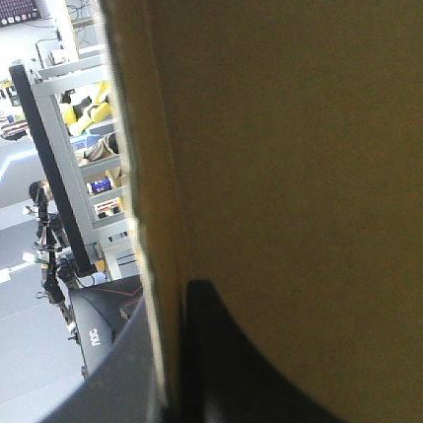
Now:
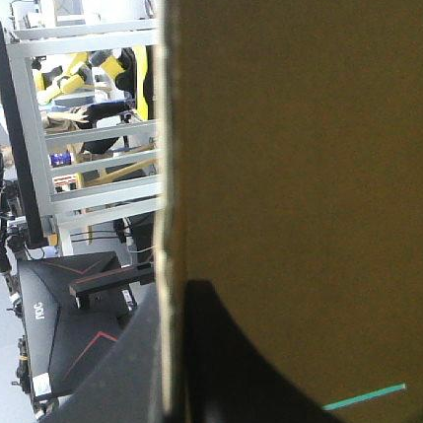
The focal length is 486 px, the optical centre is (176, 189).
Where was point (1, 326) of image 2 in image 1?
[63, 356]
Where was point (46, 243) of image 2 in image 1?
[95, 269]
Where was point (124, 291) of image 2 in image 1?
hidden
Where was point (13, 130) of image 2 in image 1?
[47, 165]
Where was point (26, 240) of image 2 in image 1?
[74, 269]
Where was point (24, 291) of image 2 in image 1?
[78, 319]
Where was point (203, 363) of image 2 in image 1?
on the gripper
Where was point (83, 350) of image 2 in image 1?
hidden
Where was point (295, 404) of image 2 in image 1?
on the gripper
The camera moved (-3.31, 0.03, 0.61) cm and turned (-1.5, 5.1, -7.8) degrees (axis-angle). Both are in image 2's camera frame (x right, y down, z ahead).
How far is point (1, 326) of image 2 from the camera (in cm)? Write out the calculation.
Match in image 1: (63, 356)
Lens distortion: small
Without the rotation = (63, 356) rotated by (1.5, -5.1, 7.8) degrees = (-4, 326)
Shift in x = -4 - 1 = -5 px, too small to triangulate
Depth ≈ 356.4 cm
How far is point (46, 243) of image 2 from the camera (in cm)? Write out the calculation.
Match in image 1: (95, 269)
Lens distortion: small
Without the rotation = (95, 269) rotated by (1.5, -5.1, 7.8) degrees = (41, 243)
Shift in x = 41 - 46 = -5 px, too small to triangulate
Depth ≈ 218.6 cm
